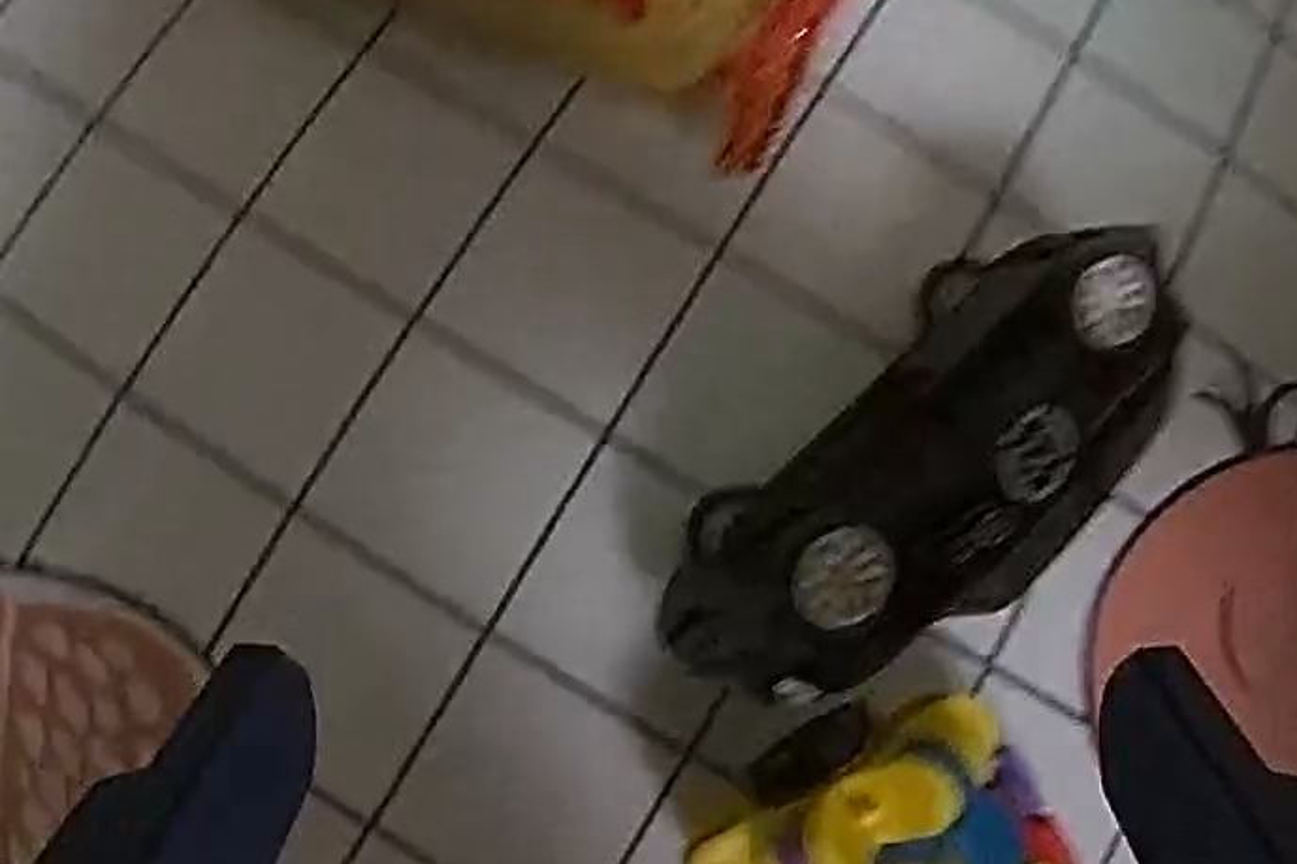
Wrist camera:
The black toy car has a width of 1 in.
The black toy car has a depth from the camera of 5 in.
